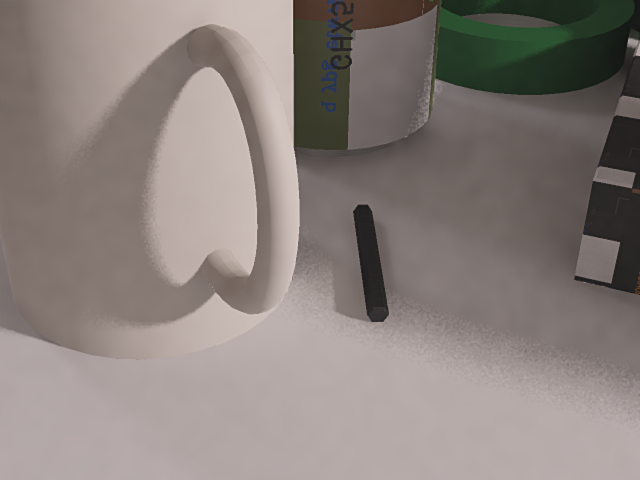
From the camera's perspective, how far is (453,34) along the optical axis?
0.422m

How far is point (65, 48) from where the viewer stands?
23.2 cm

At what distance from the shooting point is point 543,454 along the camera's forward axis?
0.256 meters

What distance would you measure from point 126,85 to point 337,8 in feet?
0.406

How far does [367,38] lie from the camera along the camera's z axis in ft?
1.146

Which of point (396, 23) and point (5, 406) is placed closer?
point (5, 406)

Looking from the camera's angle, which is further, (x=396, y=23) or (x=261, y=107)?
(x=396, y=23)

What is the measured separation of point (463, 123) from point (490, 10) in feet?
0.394

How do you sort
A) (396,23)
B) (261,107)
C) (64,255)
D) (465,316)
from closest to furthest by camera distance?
(261,107), (64,255), (465,316), (396,23)

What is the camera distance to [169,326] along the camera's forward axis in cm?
27.9

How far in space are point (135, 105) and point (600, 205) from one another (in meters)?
0.142

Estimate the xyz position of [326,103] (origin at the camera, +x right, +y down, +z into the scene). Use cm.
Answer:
(0.2, -4.9, 36.2)

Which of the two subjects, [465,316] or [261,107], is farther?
[465,316]

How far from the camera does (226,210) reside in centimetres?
26.7

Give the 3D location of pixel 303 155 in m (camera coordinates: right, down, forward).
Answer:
(-0.006, -0.032, 0.381)

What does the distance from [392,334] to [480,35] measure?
17.2 cm

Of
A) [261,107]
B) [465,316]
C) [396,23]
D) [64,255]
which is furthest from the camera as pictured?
[396,23]

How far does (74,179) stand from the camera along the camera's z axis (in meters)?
0.252

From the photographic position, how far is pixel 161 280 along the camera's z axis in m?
0.270

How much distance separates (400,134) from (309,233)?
6.5 centimetres

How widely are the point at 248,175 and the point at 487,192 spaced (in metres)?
0.122

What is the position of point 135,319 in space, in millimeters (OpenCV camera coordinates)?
(-50, 22, 276)

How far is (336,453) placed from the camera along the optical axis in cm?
25.5
